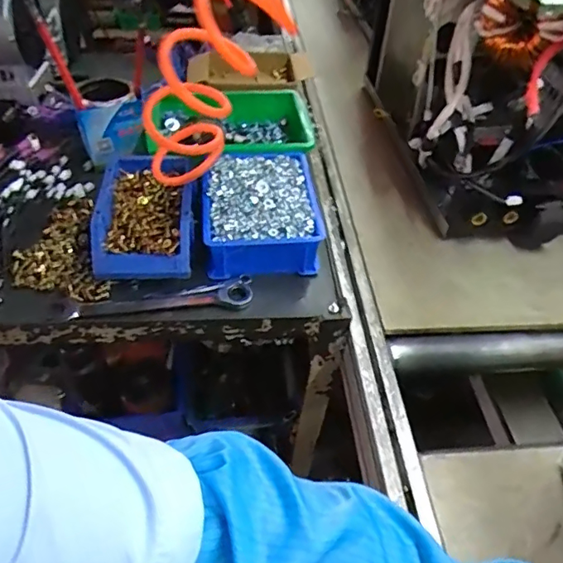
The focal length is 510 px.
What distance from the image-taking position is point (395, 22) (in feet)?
3.240

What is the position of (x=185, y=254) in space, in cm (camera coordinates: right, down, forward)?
(-11.3, -3.2, 59.8)

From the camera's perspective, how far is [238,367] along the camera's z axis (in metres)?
0.980

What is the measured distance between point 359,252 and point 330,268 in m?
0.065

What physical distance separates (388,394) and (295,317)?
0.451ft

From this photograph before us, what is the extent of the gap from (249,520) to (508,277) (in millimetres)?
566

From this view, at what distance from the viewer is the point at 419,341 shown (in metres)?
0.630

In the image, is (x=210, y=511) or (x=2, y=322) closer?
(x=210, y=511)

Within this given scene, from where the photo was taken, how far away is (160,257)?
0.612 meters

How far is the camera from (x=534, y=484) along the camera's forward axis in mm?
486

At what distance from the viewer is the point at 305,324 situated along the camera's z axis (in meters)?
0.608

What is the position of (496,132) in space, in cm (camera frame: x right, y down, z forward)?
(30.9, -21.5, 72.8)

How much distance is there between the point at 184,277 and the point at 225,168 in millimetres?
177

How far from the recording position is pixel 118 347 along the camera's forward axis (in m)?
0.891

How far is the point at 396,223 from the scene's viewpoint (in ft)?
2.443

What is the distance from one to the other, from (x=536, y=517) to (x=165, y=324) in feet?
1.380

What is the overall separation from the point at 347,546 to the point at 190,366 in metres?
0.753

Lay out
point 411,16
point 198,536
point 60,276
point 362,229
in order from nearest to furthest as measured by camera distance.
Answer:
1. point 198,536
2. point 60,276
3. point 362,229
4. point 411,16

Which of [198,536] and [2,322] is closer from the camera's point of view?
[198,536]

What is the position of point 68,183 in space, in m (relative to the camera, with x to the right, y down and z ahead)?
(-0.318, -0.146, 0.754)

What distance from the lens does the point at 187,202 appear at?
2.037 feet

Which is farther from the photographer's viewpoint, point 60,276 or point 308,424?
point 308,424

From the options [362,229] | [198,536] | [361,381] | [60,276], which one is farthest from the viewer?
[362,229]
